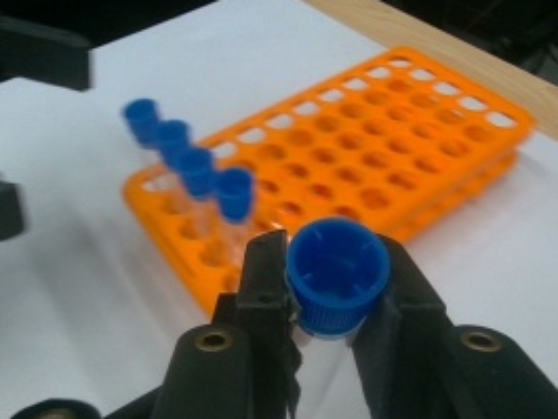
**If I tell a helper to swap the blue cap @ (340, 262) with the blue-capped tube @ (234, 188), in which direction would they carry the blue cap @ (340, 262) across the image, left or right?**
left

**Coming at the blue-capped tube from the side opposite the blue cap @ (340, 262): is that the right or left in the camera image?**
left

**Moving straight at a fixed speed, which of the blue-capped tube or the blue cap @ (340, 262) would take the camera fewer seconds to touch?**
the blue cap

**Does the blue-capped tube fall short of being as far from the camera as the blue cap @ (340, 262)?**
no

